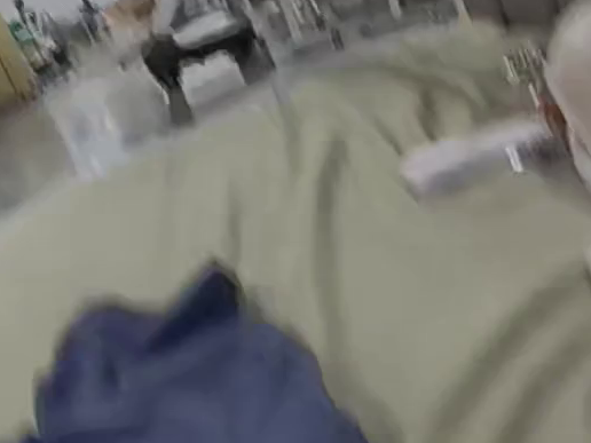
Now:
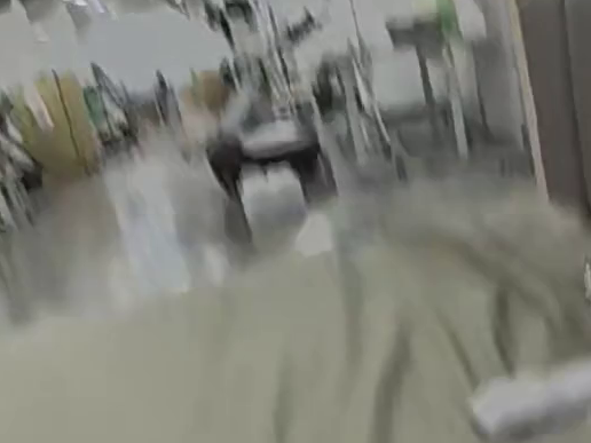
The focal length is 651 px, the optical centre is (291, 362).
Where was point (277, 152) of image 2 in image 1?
[211, 42]
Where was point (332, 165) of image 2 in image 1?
[268, 44]
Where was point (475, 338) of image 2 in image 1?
[403, 125]
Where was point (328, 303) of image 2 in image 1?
[267, 134]
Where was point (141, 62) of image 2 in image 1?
out of view
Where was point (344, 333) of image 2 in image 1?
[284, 151]
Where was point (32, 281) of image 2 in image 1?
out of view
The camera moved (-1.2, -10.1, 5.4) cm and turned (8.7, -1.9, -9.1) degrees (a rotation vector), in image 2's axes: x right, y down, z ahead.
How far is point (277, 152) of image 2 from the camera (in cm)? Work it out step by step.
Same point in image 1: (211, 42)
Lens distortion: too large to triangulate
Depth ≈ 385.6 cm
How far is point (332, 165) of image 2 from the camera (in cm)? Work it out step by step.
Same point in image 1: (268, 44)
Lens distortion: too large to triangulate
Depth ≈ 402.8 cm
